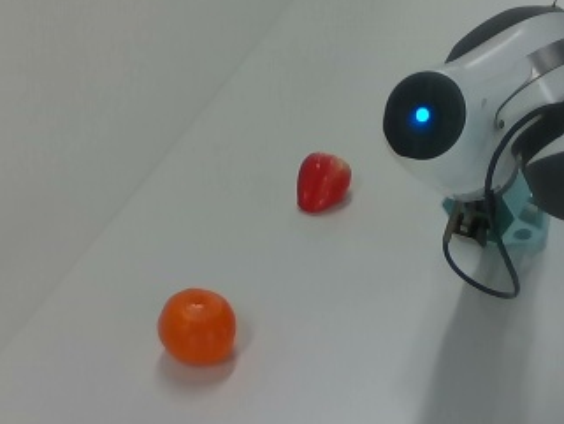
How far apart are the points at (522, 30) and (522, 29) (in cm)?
0.2
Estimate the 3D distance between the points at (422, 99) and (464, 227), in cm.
25.8
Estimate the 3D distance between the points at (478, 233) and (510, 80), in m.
0.256
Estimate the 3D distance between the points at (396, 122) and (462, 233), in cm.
25.6
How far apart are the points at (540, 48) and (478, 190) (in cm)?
15.3
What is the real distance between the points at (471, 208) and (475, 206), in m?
0.004
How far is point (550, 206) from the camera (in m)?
0.832
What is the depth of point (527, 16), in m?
0.834
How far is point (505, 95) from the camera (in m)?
0.822
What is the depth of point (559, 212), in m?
0.828
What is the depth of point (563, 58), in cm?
81.7
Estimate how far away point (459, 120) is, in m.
0.802
